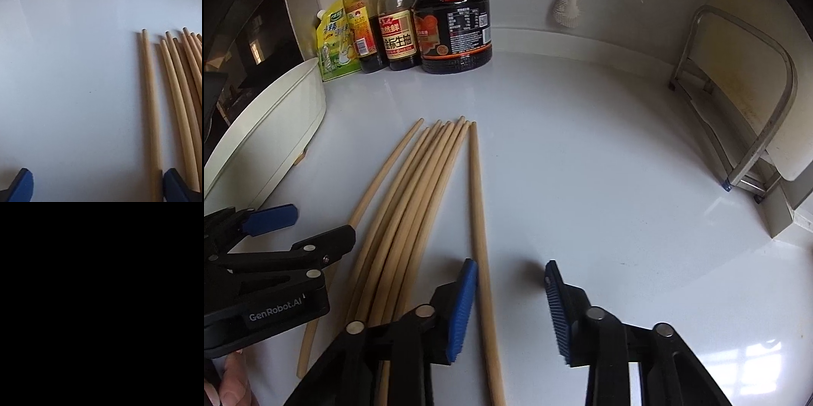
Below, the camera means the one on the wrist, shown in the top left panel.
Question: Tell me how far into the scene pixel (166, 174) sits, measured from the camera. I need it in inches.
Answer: Its depth is about 4.3 in.

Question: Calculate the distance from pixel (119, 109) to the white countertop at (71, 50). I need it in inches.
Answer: Close to 2.6 in.

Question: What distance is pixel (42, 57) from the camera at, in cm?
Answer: Its depth is about 16.8 cm.

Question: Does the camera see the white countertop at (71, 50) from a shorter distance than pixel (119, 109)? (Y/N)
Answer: N.

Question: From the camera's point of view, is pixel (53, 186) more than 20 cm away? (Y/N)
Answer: N.

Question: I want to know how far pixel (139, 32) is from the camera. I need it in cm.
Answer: Looks like 18.1 cm.

